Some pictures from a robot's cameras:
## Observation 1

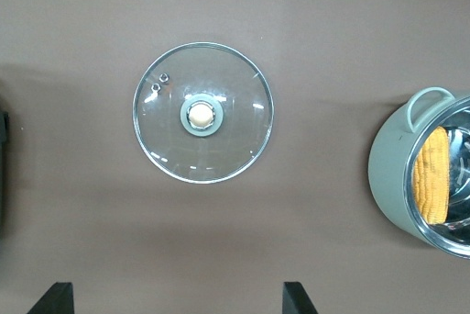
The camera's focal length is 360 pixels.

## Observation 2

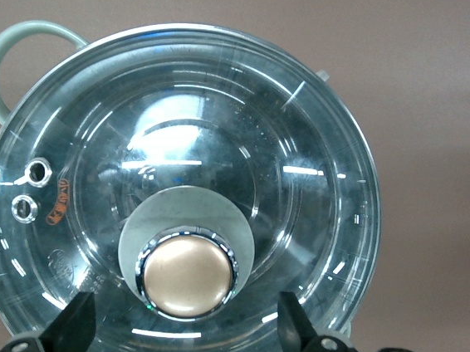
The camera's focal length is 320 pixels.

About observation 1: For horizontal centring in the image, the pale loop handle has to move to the left.
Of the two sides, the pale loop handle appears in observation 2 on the left.
